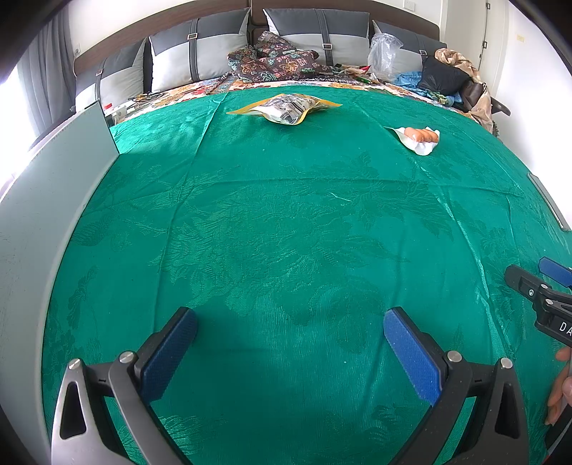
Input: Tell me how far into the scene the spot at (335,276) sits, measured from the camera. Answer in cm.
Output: Approximately 12.7 centimeters.
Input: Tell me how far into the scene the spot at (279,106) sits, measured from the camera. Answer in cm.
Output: Approximately 23.4 centimeters.
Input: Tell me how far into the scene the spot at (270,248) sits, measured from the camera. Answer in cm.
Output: Approximately 13.9 centimeters.
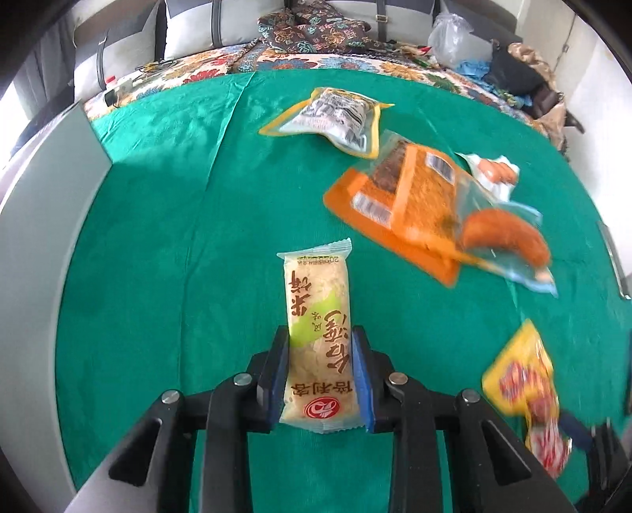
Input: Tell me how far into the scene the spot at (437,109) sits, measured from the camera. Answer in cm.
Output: Approximately 26.2 centimeters.
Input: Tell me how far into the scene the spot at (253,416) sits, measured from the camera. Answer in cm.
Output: Approximately 6.6 centimeters.
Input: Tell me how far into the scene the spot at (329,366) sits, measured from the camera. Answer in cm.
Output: Approximately 10.5 centimeters.
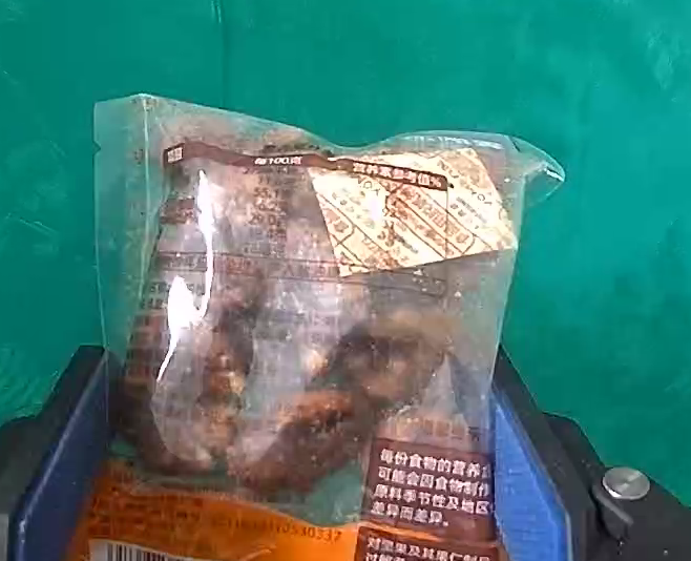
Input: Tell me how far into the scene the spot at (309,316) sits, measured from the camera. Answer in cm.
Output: Approximately 11.1 centimeters.
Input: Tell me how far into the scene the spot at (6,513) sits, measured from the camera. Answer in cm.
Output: Approximately 6.7 centimeters.
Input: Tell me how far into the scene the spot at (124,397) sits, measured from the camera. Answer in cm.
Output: Approximately 10.5 centimeters.
